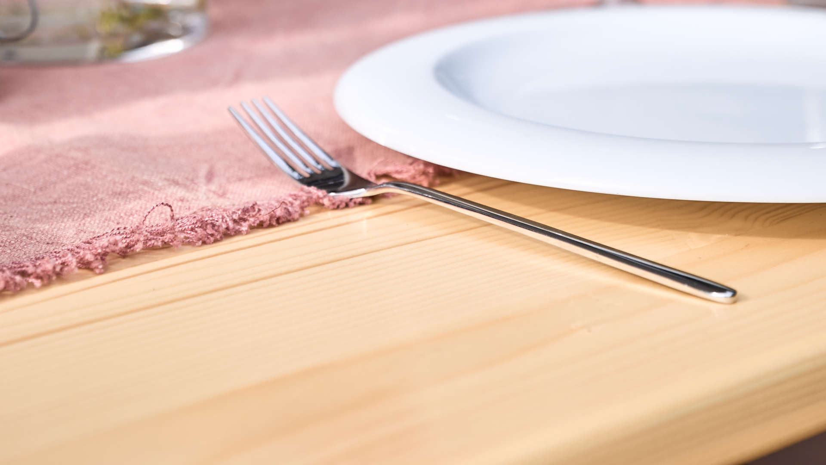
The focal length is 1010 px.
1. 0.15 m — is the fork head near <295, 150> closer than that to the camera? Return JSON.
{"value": false}
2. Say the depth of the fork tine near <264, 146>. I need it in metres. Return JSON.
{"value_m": 0.330}
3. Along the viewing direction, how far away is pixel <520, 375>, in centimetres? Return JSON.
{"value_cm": 23.5}
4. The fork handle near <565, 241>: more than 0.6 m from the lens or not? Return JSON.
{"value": false}
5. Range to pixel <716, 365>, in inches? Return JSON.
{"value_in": 9.2}
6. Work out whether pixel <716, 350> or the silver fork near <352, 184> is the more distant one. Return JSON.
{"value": "silver fork near <352, 184>"}
